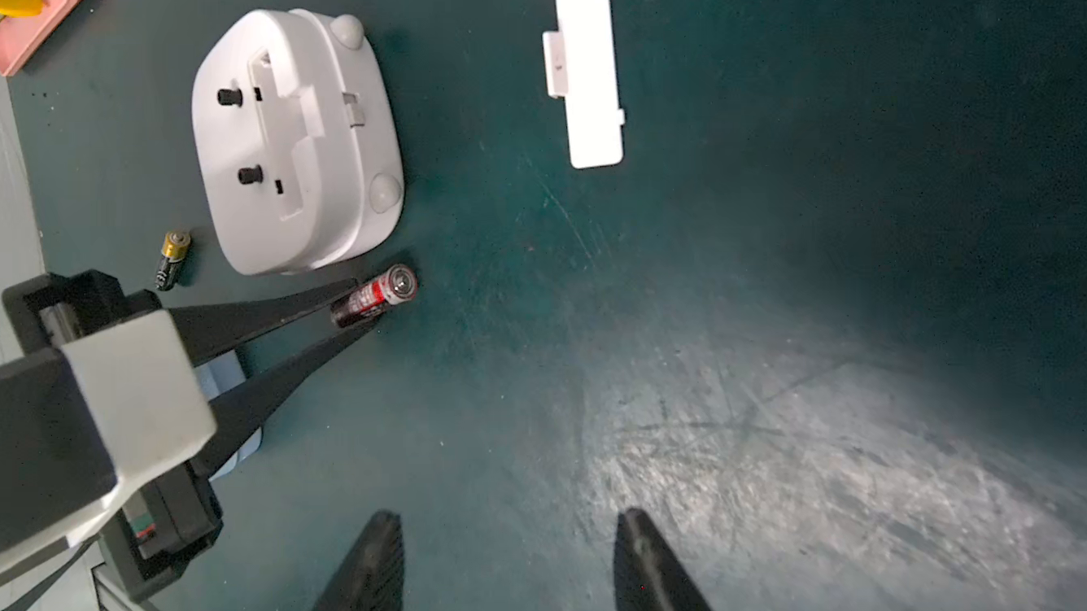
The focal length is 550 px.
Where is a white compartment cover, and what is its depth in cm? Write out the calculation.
Location: (584, 52)
Endpoints: (544, 57), (615, 52)
Span in pixels = sqrt((615 - 544)**2 + (57 - 52)**2) = 71 px
True span ~ 2.1 cm
Depth = focal length * true span / span in pixels = 550 * 2.1 / 71 = 16.3 cm
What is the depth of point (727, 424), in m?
0.15
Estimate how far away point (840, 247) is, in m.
0.13
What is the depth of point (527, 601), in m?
0.20
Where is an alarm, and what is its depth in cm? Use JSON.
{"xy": [291, 137], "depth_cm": 19.2}
